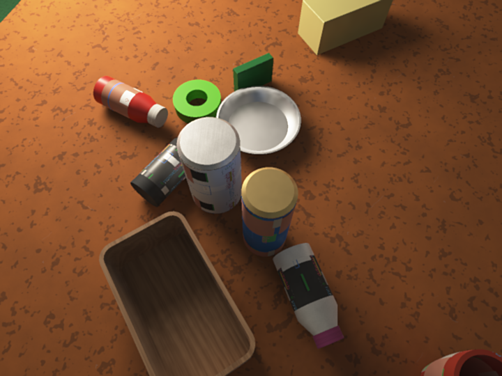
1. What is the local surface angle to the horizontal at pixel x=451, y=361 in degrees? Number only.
87
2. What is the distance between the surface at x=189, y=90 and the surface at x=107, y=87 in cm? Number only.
11
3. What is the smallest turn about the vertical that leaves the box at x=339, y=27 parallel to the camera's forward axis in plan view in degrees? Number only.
60
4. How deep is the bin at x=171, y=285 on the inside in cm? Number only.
6
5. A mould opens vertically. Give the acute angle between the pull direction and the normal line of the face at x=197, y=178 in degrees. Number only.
90
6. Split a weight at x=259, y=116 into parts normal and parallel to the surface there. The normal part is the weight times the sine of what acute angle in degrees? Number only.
90
